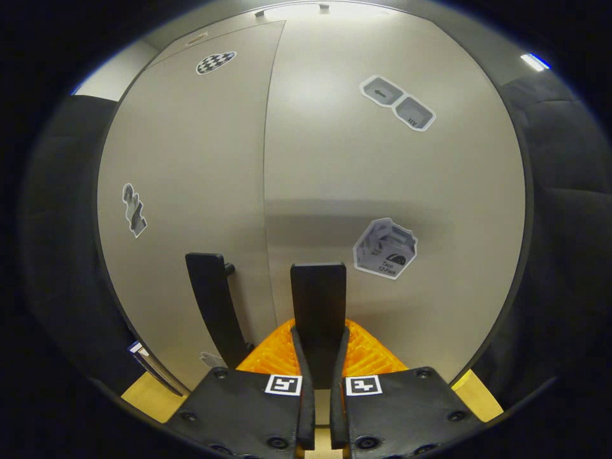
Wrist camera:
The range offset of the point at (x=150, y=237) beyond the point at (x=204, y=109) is 2 centimeters.
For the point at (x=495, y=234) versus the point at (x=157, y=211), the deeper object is the point at (x=157, y=211).
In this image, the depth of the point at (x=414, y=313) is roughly 13 centimeters.
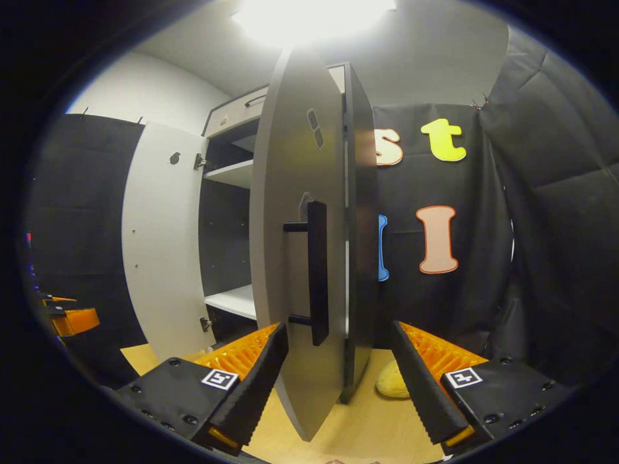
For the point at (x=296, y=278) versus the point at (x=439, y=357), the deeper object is the point at (x=296, y=278).
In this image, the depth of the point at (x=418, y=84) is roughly 76 centimeters.
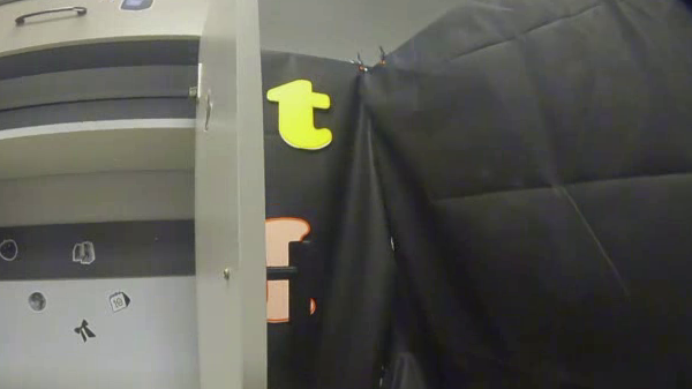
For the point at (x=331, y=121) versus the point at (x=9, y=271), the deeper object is the point at (x=331, y=121).
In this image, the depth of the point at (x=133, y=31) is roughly 47 centimeters.
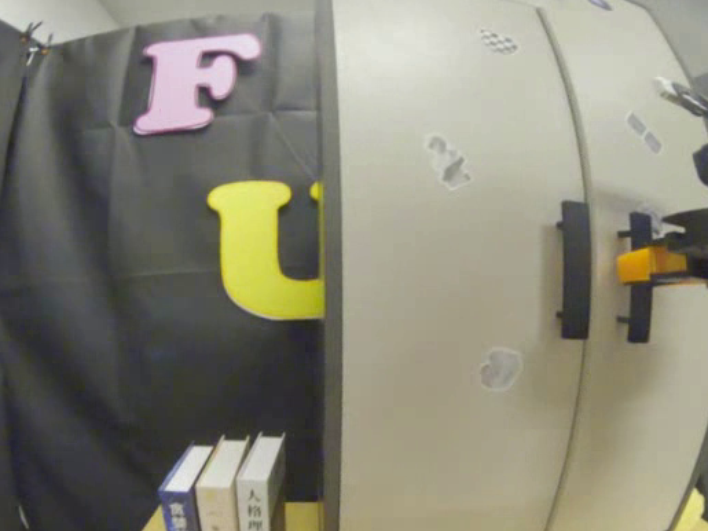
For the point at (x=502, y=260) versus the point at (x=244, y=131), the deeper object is the point at (x=244, y=131).
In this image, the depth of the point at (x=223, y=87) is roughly 102 centimeters.
